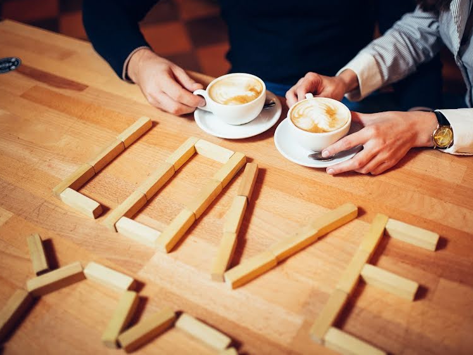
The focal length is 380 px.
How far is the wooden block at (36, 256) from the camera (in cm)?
80.4
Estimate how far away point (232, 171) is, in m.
0.974
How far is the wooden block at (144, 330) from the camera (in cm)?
68.4
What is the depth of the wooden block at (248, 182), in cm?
93.7
